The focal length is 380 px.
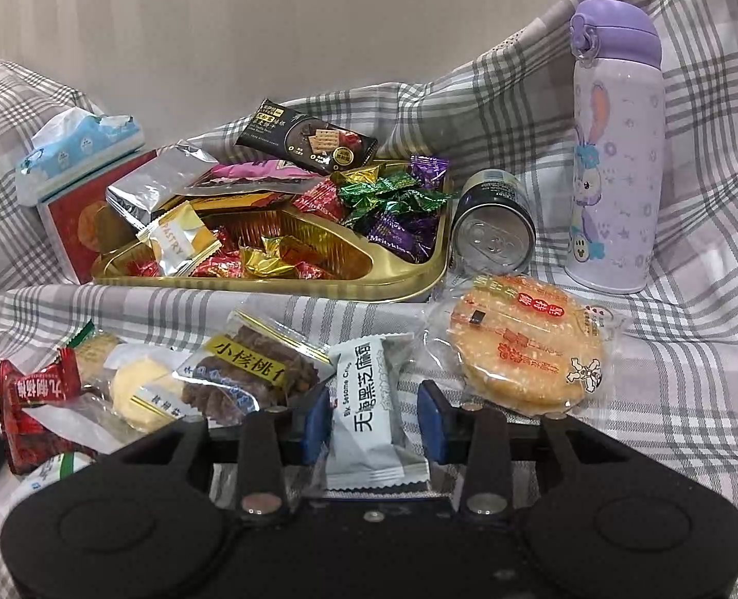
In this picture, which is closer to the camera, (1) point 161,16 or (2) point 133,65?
(1) point 161,16

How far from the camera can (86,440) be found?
0.399 ft

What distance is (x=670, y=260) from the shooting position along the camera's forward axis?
0.690 ft

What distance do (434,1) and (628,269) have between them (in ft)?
0.94

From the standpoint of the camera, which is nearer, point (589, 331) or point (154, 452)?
point (154, 452)

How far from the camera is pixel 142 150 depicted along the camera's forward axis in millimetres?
360

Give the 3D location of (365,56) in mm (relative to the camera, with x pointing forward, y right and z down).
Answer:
(322, -5, -238)

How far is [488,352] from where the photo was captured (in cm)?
15.4

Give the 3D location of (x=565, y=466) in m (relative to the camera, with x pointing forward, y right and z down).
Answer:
(0.063, 0.039, 0.033)

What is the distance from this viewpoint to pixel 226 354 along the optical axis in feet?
0.50

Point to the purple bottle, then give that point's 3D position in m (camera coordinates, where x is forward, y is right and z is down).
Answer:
[615, 148], at (0.180, 0.145, -0.090)

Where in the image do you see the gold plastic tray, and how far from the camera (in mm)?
(418, 284), 207 mm

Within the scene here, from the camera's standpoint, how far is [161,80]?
36.6 cm

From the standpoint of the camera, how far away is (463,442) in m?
0.09

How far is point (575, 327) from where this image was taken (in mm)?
160

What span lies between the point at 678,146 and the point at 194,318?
1.161ft

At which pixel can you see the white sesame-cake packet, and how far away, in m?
[369,416], 0.133 m

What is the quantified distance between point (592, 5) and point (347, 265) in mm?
229

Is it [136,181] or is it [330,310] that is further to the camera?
[136,181]

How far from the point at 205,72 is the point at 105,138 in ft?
0.45
